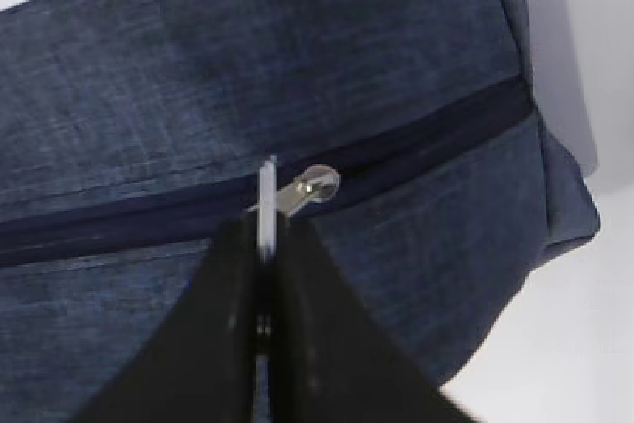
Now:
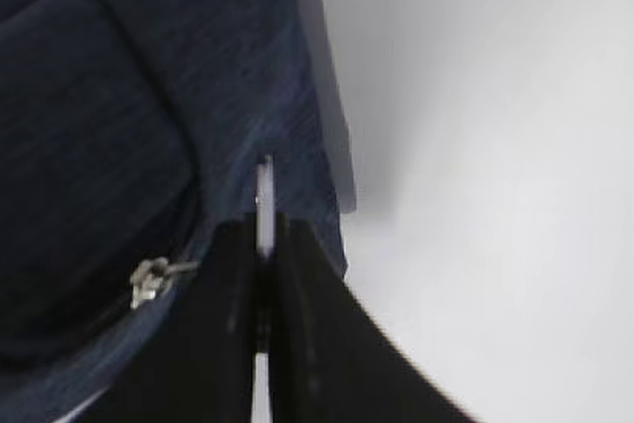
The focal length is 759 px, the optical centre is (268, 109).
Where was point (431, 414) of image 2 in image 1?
on the gripper
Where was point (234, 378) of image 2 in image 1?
on the gripper
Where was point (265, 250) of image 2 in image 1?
on the gripper
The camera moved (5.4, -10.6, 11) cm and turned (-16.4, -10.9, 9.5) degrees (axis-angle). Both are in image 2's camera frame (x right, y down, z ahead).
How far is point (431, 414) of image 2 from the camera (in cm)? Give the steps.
In image 1: it moves with the camera, so can't triangulate
Estimated depth ≈ 6.9 cm
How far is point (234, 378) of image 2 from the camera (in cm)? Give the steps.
In image 1: it moves with the camera, so can't triangulate
Estimated depth ≈ 7.7 cm
